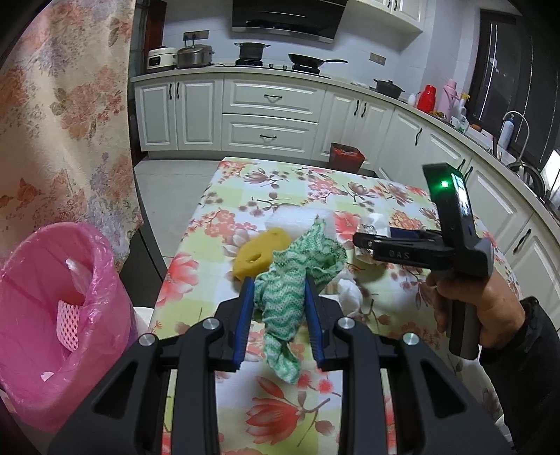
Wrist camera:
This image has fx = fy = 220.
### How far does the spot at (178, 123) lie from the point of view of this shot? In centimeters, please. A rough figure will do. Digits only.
141

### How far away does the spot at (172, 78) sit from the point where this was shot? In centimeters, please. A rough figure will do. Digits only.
115

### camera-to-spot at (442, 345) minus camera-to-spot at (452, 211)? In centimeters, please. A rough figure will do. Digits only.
5

